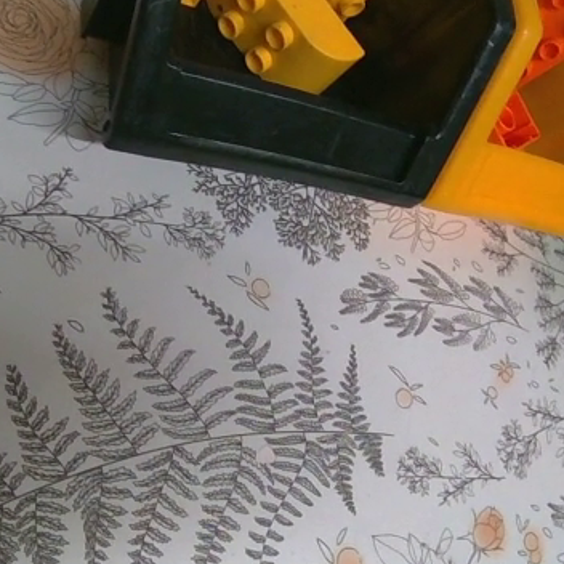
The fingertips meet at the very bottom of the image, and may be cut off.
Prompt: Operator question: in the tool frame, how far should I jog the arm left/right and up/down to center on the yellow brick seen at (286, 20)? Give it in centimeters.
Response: Right by 1.2 cm and up by 7.5 cm

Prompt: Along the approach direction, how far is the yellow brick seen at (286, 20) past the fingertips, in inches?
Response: Approx. 6.7 in

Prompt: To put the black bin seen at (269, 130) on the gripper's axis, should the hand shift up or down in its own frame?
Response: Up

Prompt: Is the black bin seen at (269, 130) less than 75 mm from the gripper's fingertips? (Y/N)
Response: N

